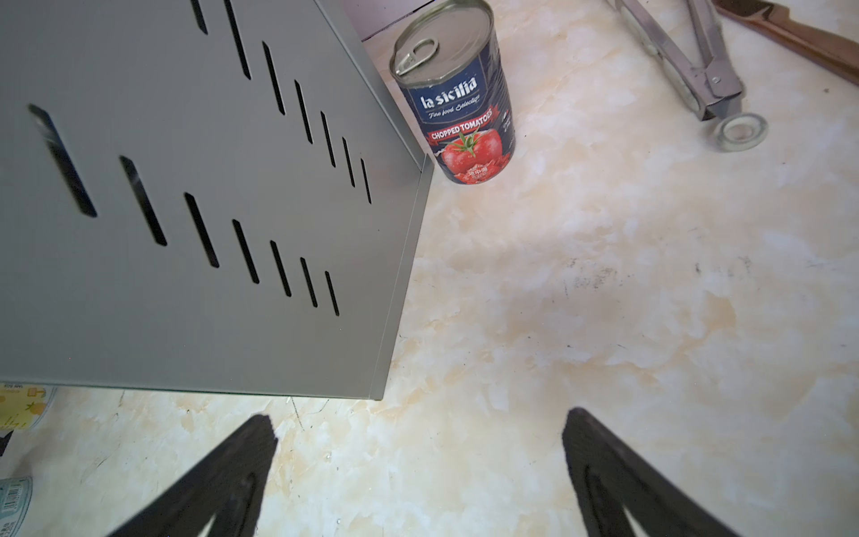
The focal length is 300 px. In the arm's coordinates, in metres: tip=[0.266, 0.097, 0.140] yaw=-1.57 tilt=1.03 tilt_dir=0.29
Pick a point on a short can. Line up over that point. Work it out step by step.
Short can: pixel (445, 60)
Spot straight below the gripper: (500, 425)
Gap right in the image ≈ 0.016 m, after correcting for the viewing angle (in raw pixels, the point is left of the landing spot)
Gap up in the image ≈ 0.193 m
Image right, in the arm's axes = (cos(yaw), sin(yaw)) = (cos(-1.57), sin(-1.57)) = (0.001, -1.000)
Image up, in the arm's axes = (-sin(yaw), cos(yaw)) = (1.000, 0.001)
Move = gap right × image right + gap up × image up = 0.016 × (0.001, -1.000) + 0.193 × (1.000, 0.001) = (0.193, -0.016) m
Goal = tip + move = (0.266, 0.097) + (0.193, -0.016) = (0.459, 0.081) m
Length of the move = √(0.193² + (-0.016)²) = 0.194 m
Lined up already (within 0.02 m)? 0.194 ≥ 0.02, so no
